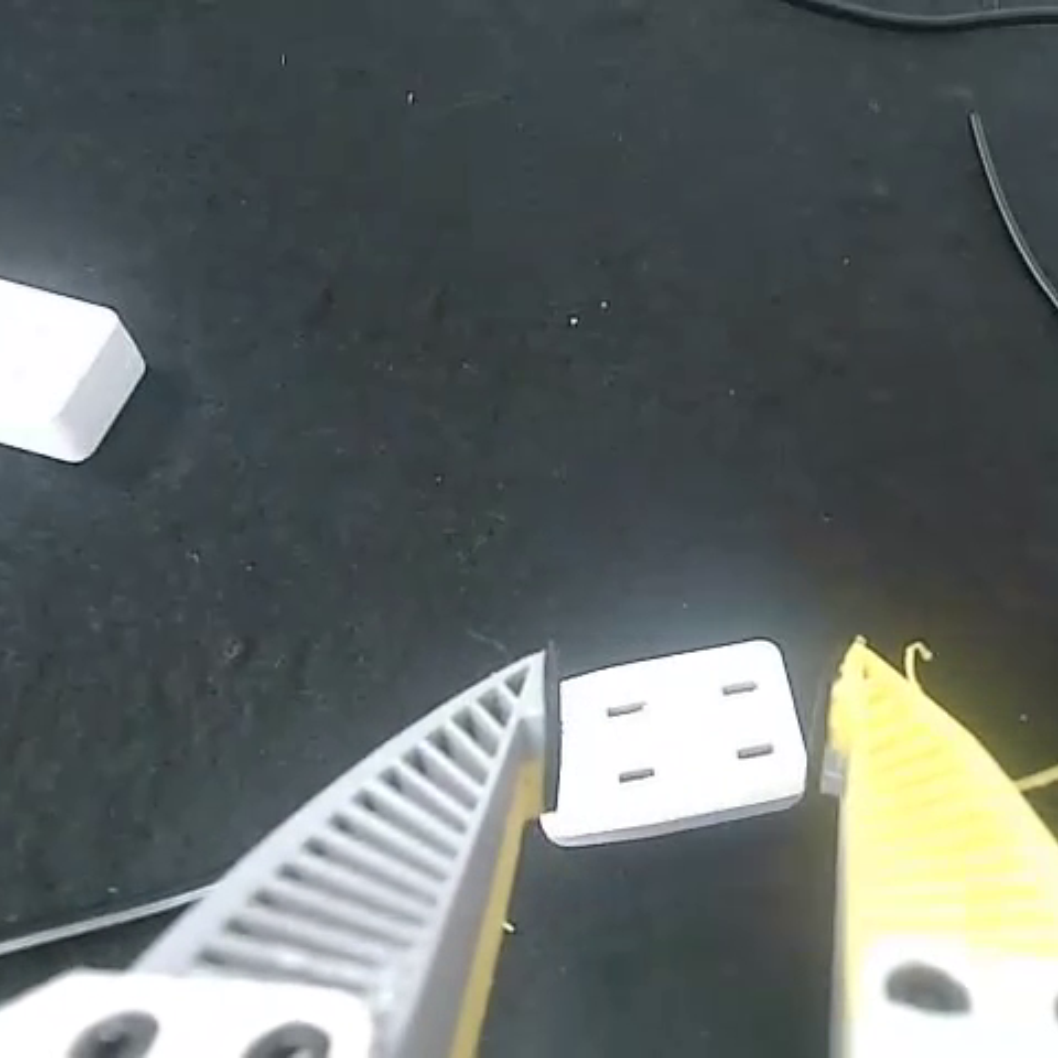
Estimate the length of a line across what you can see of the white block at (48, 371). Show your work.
Real size: about 3.3 cm
Endpoints: (27, 451), (68, 298)
Size in pixels = sqrt((68 - 27)^2 + (451 - 298)^2) = 158 px
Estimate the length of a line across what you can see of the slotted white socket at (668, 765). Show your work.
Real size: about 3.0 cm
Endpoints: (648, 662), (681, 828)
Size in pixels = sqrt((681 - 648)^2 + (828 - 662)^2) = 169 px
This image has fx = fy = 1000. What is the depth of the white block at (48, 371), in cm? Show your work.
Depth = focal length * real size / size in pixels = 1000 * 3.3 / 158 = 20.9 cm
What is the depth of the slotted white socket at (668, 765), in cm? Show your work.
Depth = focal length * real size / size in pixels = 1000 * 3.0 / 169 = 17.8 cm
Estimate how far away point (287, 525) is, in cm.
21.1
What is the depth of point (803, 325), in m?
0.249
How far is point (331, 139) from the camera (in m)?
0.265
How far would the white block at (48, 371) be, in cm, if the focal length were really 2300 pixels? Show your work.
Depth = focal length * real size / size in pixels = 2300 * 3.3 / 158 = 48.0 cm
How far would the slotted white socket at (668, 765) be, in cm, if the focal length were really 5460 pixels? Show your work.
Depth = focal length * real size / size in pixels = 5460 * 3.0 / 169 = 96.9 cm
